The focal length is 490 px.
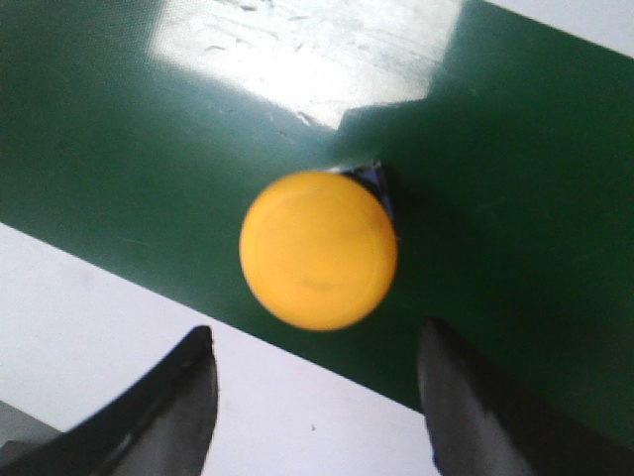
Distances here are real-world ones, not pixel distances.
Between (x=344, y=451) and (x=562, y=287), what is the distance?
166mm

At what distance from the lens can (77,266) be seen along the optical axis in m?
0.29

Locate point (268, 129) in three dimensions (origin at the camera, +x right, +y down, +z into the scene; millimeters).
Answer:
(-17, -37, 185)

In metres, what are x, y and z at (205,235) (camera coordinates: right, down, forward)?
(-0.044, 0.004, 0.196)

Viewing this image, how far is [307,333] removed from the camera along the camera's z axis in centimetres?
19.8

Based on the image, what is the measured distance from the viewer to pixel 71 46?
7.54 inches

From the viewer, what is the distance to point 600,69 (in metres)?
0.17

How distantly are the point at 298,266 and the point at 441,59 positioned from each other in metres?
0.10

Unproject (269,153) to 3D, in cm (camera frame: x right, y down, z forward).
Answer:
(-1.7, -2.8, 18.7)

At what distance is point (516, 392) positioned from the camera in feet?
0.27

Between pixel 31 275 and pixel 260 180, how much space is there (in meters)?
0.19

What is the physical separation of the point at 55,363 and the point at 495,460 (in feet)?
0.98

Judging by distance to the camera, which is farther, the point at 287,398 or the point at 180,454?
the point at 287,398

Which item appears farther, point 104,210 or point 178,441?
point 104,210

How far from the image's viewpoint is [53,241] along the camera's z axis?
20.7 centimetres

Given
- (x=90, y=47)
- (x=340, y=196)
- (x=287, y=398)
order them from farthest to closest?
(x=287, y=398), (x=90, y=47), (x=340, y=196)

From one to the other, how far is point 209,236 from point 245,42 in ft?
0.25

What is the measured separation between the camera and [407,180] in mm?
181

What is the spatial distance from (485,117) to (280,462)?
228 millimetres

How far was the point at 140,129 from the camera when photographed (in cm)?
19.3

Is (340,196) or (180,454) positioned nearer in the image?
(180,454)

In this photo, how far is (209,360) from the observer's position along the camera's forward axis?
103mm

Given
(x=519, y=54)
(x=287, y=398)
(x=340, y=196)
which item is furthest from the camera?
(x=287, y=398)
